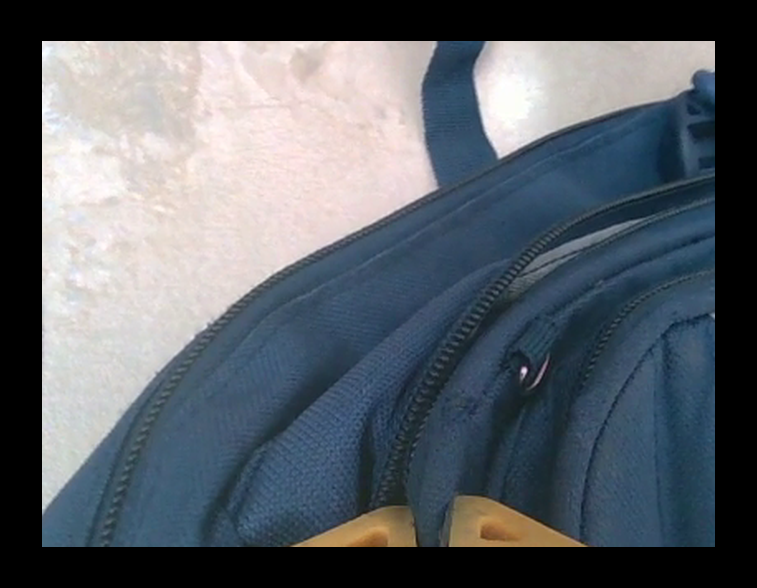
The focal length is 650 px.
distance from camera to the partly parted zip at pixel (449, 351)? Roughly 4.4 inches
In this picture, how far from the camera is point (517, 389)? Roughly 4.5 inches
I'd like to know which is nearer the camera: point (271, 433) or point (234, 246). Point (271, 433)
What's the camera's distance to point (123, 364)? Roughly 6.9 inches
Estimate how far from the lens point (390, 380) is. Roughly 4.5 inches
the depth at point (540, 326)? Roughly 4.7 inches
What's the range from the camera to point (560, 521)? Roughly 4.3 inches
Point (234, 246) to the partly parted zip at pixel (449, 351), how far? Roughly 3.9 inches
